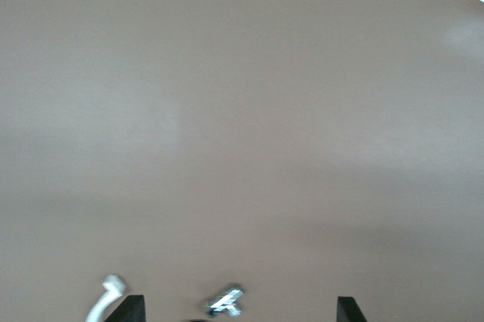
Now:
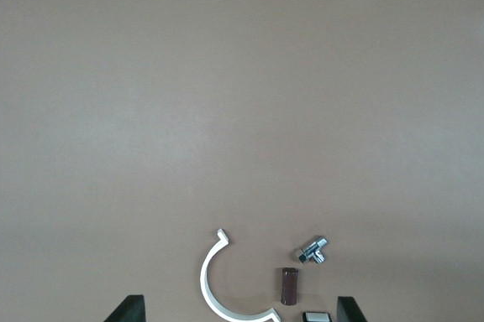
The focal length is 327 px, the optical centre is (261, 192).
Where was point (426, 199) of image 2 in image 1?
[363, 242]
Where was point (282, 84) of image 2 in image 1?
[187, 96]
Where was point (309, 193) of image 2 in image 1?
[222, 233]
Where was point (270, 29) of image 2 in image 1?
[170, 24]
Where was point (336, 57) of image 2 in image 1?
[256, 63]
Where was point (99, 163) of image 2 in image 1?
out of view
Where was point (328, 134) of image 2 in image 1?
[245, 161]
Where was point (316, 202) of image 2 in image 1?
[230, 244]
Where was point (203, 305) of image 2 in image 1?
out of view
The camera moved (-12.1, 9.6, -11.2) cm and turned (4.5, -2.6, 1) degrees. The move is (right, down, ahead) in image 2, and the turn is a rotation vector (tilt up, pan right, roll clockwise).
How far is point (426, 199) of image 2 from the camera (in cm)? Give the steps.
Same point in image 1: (363, 242)
Lens distortion: small
Without the rotation = (363, 242) rotated by (-4.5, 2.6, -1) degrees = (382, 268)
Parallax in y = 268 - 199 = 69 px
Pixels from centre = 268 - 192 = 76 px
Depth = (focal length · move down - pixels from centre · move ahead) / parallax = (327 · 9.6 - 76 · (-11.2)) / 69 = (3139.2 - (-851.2)) / 69 = 3990.4 / 69 = 57.8 cm
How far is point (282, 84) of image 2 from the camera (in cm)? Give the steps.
Same point in image 1: (187, 96)
Lens distortion: small
Without the rotation = (187, 96) rotated by (-4.5, 2.6, -1) degrees = (202, 125)
Parallax in x = 202 - 282 = -80 px
Pixels from centre = 202 - 261 = -59 px
Depth = (focal length · move right - pixels from centre · move ahead) / parallax = (327 · (-12.1) - (-59) · (-11.2)) / (-80) = (-3956.7 - 660.8) / (-80) = -4617.5 / (-80) = 57.7 cm
